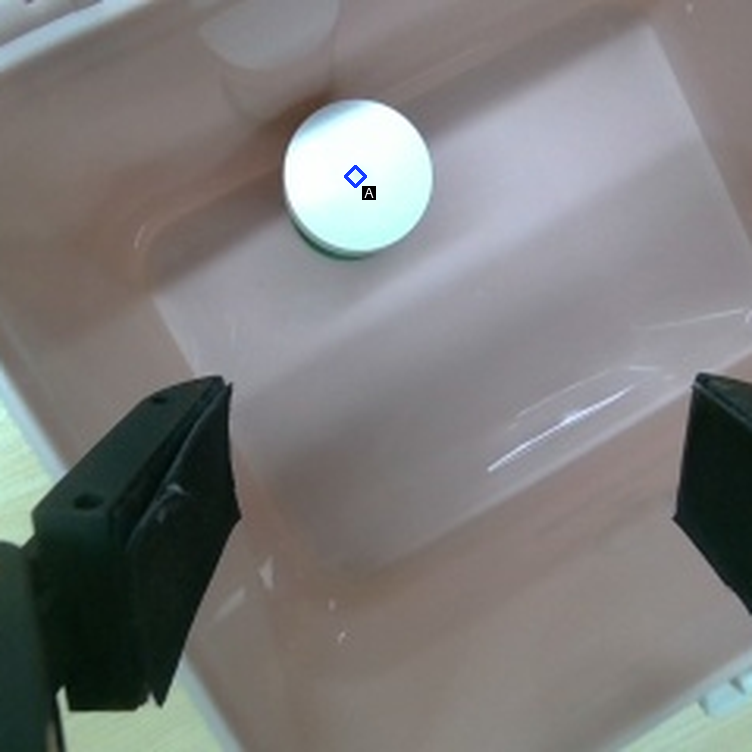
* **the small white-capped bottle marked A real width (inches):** 1.6
